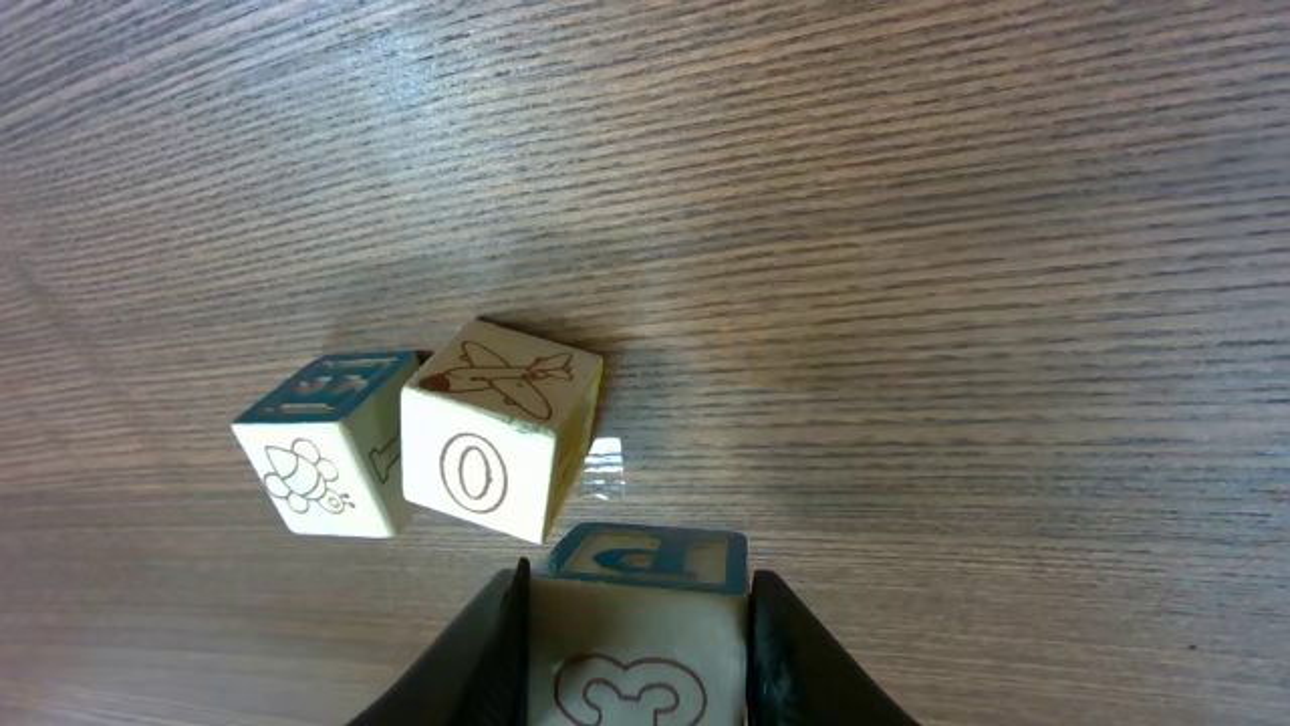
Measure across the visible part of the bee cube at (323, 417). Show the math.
Real size ≈ 4.1 cm
Opposite edges: (318, 533), (326, 355)
Size in the image = √((326 - 318)² + (533 - 355)²) = 178 px
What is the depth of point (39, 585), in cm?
26.2
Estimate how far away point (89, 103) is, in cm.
14.2
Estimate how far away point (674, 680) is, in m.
0.083
